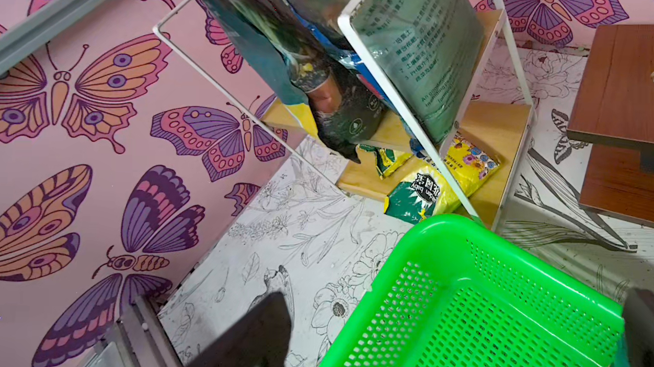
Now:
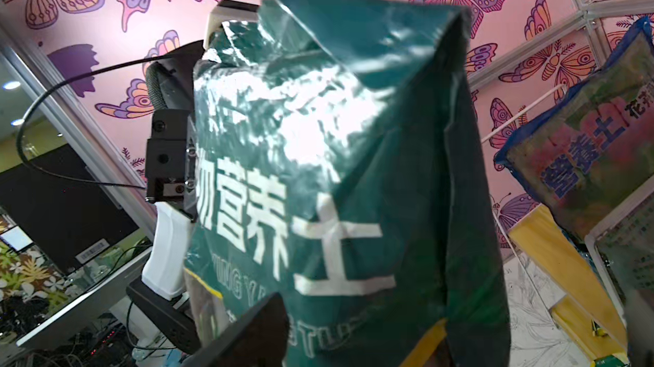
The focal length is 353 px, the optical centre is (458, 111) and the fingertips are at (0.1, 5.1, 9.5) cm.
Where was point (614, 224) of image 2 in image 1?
out of view
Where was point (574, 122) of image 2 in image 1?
out of view
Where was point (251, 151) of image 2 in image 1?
out of view
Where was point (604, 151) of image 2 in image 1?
out of view
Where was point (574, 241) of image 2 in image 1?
[330, 39]
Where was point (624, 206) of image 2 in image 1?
out of view
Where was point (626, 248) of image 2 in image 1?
[385, 29]
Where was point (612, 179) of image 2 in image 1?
out of view
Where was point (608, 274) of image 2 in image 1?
[375, 63]
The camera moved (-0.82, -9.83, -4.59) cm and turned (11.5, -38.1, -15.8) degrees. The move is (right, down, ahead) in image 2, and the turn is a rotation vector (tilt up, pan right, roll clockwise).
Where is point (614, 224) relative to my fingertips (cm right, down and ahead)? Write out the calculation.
In image 1: out of view, so can't triangulate
Estimated depth ≈ 27.5 cm
Right of the camera ≈ 12.2 cm
Down from the camera ≈ 8.2 cm
Offset = (right, down, depth) − fingertips = (12.2, 8.2, 27.5) − (0.1, 5.1, 9.5) = (12.1, 3.1, 18.0) cm
Would the fingertips close on that exact spot? no
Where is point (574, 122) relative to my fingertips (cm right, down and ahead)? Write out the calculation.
In image 1: out of view, so can't triangulate
Estimated depth ≈ 30.6 cm
Right of the camera = (x − centre x) × depth / focal length = (574 − 458) × 30.6 / 353 = 10.1 cm
Down from the camera = (y − centre y) × depth / focal length = (122 − 111) × 30.6 / 353 = 1.0 cm
Offset = (right, down, depth) − fingertips = (10.1, 1.0, 30.6) − (0.1, 5.1, 9.5) = (10.0, -4.1, 21.1) cm
Would the fingertips close on that exact spot? no
